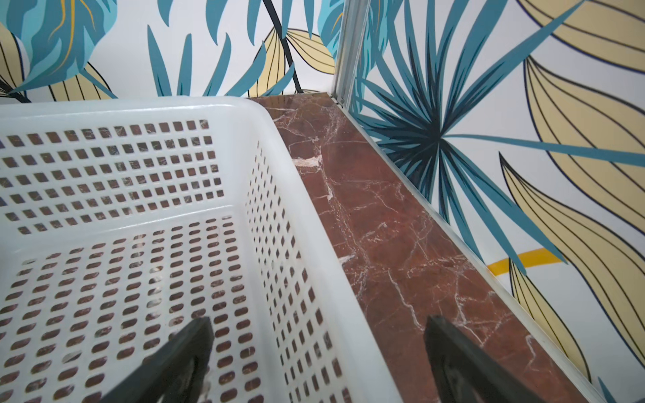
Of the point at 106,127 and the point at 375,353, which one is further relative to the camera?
the point at 106,127

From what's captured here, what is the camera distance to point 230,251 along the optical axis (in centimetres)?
22.4

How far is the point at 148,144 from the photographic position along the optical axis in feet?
0.641

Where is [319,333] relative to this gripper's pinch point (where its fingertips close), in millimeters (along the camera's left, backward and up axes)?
(-1, -20, -14)

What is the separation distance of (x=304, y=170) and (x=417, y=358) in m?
0.230

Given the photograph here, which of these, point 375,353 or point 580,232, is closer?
point 375,353

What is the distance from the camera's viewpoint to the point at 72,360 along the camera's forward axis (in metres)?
0.154

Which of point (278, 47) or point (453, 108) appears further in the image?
point (278, 47)

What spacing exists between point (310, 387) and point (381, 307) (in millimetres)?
108

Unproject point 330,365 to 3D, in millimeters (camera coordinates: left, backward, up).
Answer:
(-6, -106, -73)

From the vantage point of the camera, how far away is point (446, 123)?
32.0cm

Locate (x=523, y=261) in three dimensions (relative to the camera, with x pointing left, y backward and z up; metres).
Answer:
(-0.246, -0.270, -0.070)

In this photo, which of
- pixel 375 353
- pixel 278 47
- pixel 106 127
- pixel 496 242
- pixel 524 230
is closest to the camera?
pixel 375 353

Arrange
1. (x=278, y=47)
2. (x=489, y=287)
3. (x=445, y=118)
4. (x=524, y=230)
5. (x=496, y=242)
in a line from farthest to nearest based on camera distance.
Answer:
(x=278, y=47)
(x=445, y=118)
(x=496, y=242)
(x=524, y=230)
(x=489, y=287)

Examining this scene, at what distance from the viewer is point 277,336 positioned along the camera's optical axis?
0.164m

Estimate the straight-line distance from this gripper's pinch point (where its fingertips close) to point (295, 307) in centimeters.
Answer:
4.6

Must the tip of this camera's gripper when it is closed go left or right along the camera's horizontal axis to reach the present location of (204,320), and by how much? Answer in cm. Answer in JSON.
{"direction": "left", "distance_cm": 4.7}

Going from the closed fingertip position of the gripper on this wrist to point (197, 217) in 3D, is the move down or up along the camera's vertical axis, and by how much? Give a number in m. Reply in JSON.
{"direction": "up", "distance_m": 0.032}

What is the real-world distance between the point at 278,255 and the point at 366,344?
0.087 m

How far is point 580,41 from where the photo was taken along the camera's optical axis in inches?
7.55

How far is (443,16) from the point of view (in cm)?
29.3

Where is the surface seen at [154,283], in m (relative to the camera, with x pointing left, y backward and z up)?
(0.138, -0.191, -0.067)

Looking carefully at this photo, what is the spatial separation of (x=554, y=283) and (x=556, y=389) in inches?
4.13

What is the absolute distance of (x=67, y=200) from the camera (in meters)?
0.190

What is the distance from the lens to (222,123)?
0.208m

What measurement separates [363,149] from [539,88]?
0.207 metres

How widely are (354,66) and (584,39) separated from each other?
0.356 metres
